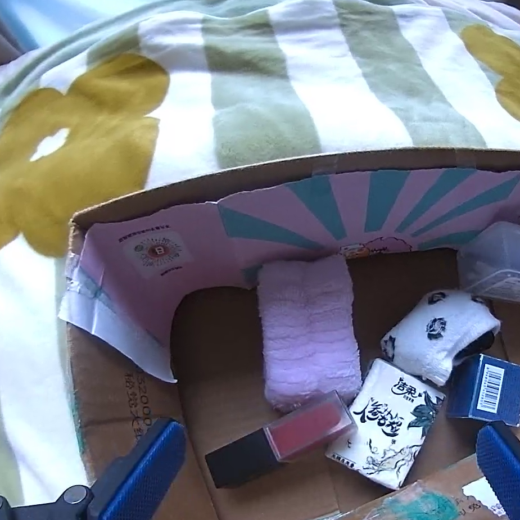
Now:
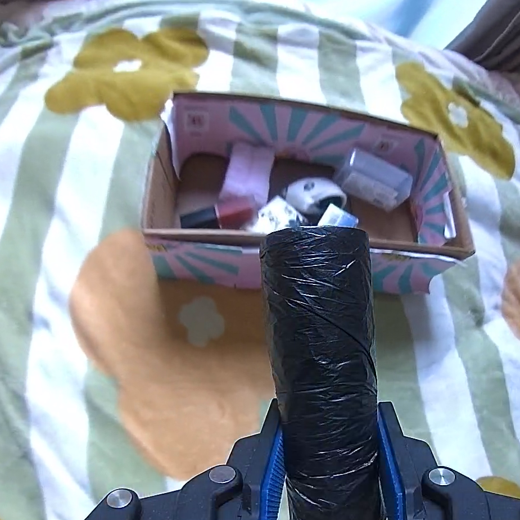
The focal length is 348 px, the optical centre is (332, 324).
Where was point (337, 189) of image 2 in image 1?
[484, 317]
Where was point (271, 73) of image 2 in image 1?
[282, 82]
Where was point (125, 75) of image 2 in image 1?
[44, 163]
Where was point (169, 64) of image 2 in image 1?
[109, 118]
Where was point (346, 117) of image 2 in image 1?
[485, 169]
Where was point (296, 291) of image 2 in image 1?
out of view
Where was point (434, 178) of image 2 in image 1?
out of view
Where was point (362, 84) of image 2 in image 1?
[428, 69]
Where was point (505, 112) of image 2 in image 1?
out of view
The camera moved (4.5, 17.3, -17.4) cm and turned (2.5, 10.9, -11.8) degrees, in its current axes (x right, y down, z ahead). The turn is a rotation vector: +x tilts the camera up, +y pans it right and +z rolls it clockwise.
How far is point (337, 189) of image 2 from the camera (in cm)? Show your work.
In image 1: (484, 317)
Lens distortion: too large to triangulate
Estimated depth ≈ 37.6 cm
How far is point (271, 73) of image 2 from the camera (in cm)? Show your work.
In image 1: (282, 82)
Lens distortion: too large to triangulate
Estimated depth ≈ 43.4 cm
